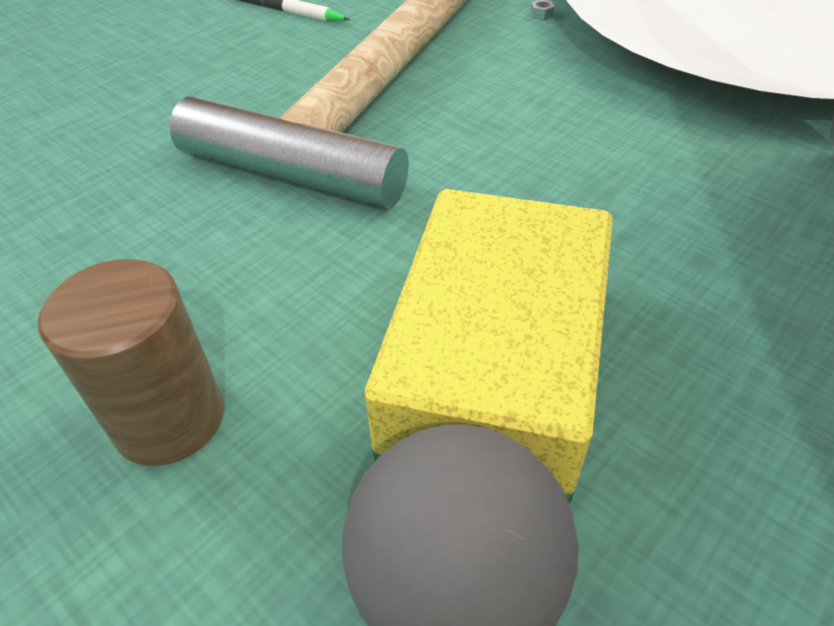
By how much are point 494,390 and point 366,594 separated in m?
0.063

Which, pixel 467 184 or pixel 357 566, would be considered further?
pixel 467 184

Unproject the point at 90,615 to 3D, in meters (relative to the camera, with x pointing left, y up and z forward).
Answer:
(0.088, -0.082, 0.182)

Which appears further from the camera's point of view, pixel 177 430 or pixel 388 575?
pixel 177 430

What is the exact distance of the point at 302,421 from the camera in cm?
22.2

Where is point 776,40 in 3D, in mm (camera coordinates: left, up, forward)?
(-205, 156, 383)

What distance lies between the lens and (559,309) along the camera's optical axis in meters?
0.201

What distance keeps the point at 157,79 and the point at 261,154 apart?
0.130 meters

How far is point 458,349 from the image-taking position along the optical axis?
0.628 feet

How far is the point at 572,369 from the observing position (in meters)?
0.186

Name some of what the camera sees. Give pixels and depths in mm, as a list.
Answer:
- hammer (324, 107): 310 mm
- sponge (498, 328): 196 mm

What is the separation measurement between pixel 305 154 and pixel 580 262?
13.4 centimetres

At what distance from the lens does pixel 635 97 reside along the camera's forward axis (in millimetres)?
353

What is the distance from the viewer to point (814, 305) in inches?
9.88

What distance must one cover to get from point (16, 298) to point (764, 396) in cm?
27.9

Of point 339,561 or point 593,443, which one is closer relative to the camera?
point 339,561

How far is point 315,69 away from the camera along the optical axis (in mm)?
381

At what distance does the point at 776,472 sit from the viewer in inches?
8.08
